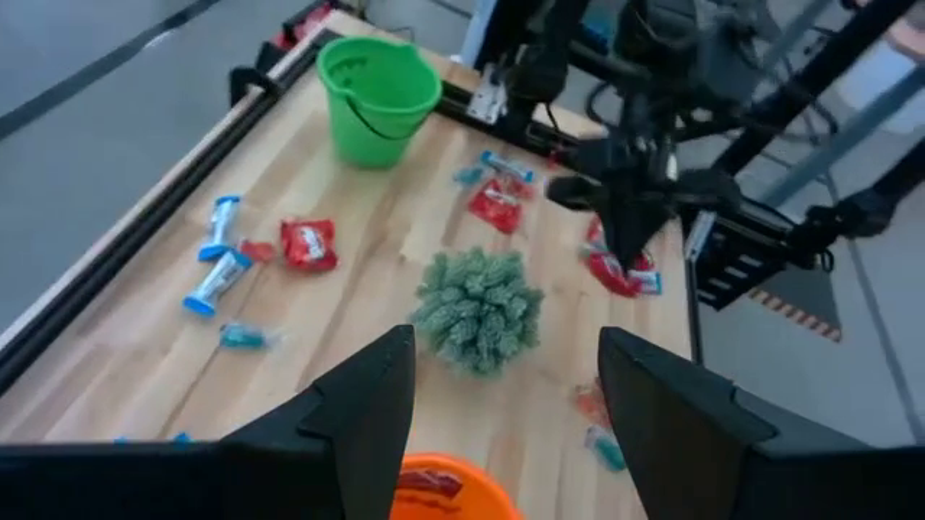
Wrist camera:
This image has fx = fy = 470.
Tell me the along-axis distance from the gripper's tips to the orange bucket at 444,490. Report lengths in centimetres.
21.0 centimeters
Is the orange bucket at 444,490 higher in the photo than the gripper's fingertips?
no
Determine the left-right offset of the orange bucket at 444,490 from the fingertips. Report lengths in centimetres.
3.0 centimeters left
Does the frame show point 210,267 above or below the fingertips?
above
